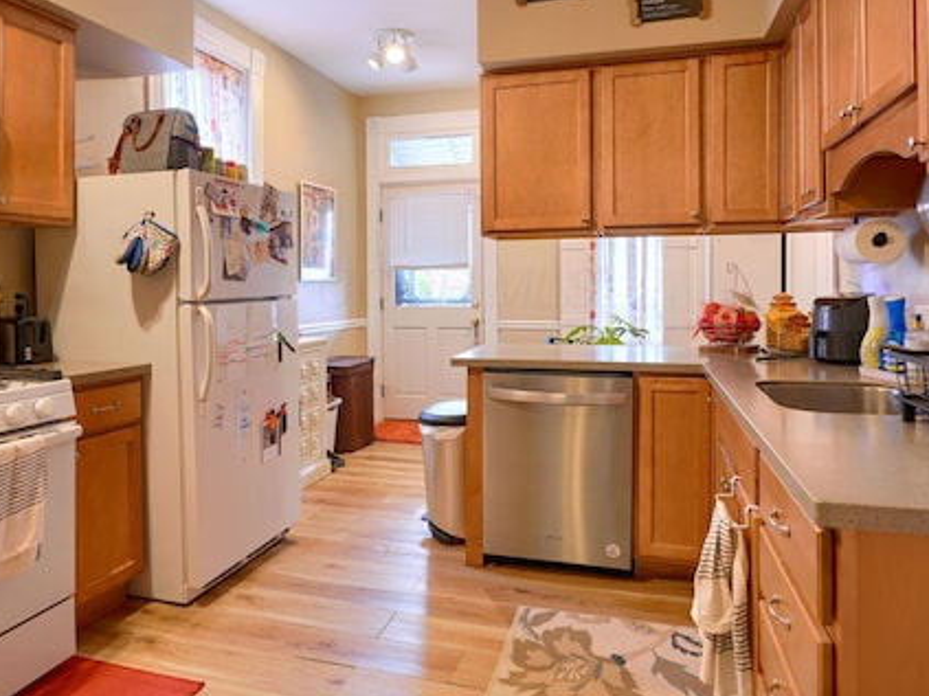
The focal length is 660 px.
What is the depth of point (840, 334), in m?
2.38
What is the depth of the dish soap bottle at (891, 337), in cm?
221.3
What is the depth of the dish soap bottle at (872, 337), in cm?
219.5
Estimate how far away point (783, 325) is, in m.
2.81
